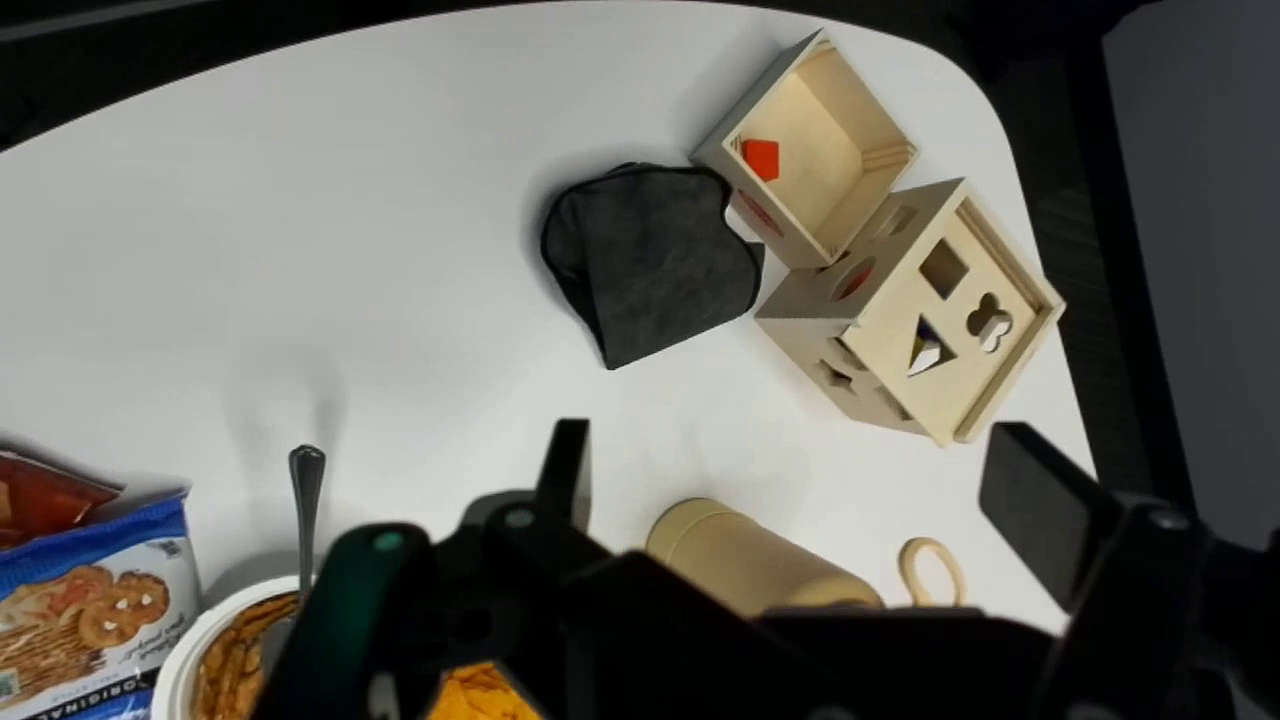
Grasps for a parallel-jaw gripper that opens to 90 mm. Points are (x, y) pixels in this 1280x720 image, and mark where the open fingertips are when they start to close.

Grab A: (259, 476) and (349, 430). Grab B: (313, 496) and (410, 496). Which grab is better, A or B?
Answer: A

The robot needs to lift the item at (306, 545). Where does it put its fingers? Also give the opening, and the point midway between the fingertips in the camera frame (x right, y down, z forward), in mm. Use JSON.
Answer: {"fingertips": [[280, 502], [340, 498]], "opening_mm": 34, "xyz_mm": [-206, 85, 451]}

